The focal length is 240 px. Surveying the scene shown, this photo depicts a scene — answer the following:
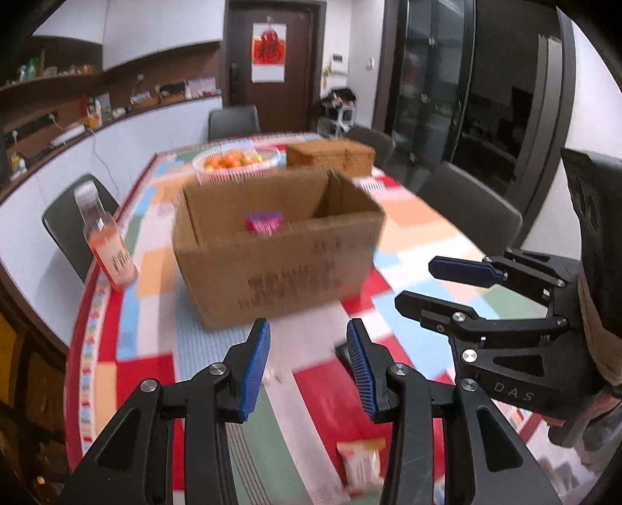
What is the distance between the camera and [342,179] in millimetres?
339

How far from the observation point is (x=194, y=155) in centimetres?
88.9

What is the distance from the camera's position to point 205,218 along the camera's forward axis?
0.333 m

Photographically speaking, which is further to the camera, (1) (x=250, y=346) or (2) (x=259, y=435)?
(2) (x=259, y=435)

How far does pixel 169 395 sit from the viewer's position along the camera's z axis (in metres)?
0.066

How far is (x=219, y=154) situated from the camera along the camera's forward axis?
0.703 metres

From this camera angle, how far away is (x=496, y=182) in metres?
2.300

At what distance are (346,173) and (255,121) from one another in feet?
4.130

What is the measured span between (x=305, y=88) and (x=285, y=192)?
2454mm

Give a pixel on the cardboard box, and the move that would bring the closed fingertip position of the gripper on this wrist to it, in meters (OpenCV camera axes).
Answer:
(278, 256), offset (-0.030, -0.043, 0.114)

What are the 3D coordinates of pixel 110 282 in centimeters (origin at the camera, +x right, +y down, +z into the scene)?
(-35.3, 3.1, 32.0)

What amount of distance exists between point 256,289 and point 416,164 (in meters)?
1.850

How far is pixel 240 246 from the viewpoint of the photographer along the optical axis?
21.8 centimetres

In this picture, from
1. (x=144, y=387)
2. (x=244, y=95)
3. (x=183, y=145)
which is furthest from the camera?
(x=244, y=95)

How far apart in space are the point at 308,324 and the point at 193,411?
0.901 feet

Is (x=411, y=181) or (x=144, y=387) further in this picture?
(x=411, y=181)

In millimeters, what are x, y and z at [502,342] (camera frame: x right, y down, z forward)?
(86, 34, 76)

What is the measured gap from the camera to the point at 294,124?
231.7cm
